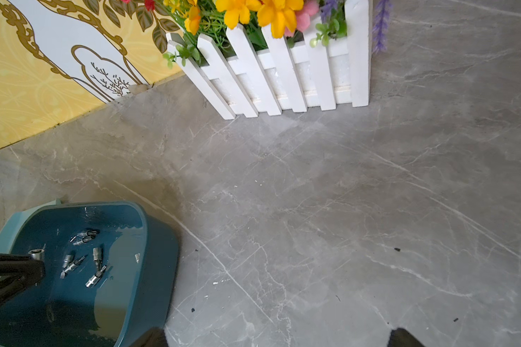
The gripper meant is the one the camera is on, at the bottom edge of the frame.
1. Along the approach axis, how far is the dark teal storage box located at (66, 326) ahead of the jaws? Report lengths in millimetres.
163 millimetres.
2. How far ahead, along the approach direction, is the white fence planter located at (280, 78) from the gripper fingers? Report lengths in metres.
0.244 metres.
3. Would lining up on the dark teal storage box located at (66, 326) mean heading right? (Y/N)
N.
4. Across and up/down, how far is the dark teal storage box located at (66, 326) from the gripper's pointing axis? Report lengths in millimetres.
292 millimetres to the left, then 204 millimetres down.
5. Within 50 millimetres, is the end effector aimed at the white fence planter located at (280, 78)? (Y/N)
N.
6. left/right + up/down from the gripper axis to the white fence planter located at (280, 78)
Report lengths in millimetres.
6 millimetres to the right, then 87 millimetres up.
